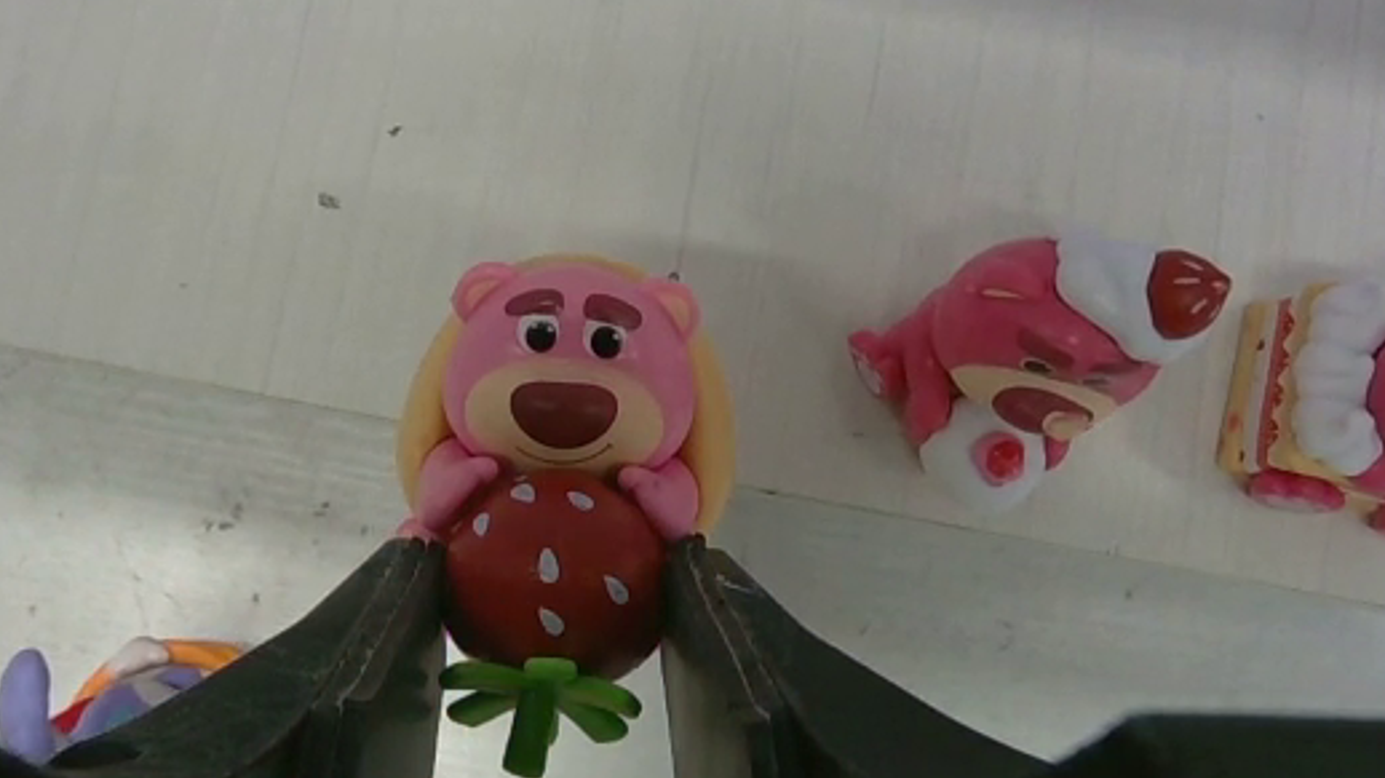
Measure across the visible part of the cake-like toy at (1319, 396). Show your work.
True size ~ 4.2 cm
Opposite edges: (1319, 284), (1319, 509)
Size in the image = 509 - 284 = 225 px
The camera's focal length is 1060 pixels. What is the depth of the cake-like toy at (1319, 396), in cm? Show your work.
Distance from the camera = focal length * true size / size in the image = 1060 * 4.2 / 225 = 19.8 cm
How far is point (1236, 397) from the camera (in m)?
0.212
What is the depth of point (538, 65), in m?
0.225
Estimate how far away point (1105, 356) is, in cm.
16.2
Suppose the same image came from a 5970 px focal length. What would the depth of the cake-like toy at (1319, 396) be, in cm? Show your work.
Distance from the camera = focal length * true size / size in the image = 5970 * 4.2 / 225 = 111.4 cm
